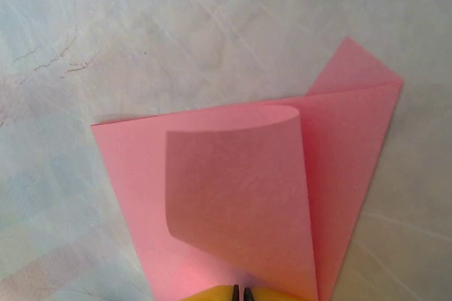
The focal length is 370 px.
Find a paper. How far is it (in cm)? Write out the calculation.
Position in the image: (244, 194)
Opposite edges: (246, 104), (313, 299)
Apparent span = √((313 - 246)² + (299 - 104)²) = 206 px
Physical span ≈ 4.4 cm
Distance from the camera = focal length × physical span / apparent span = 370 × 4.4 / 206 = 7.9 cm
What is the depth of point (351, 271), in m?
0.070
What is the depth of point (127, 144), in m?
0.097
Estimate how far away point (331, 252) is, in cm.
7.1
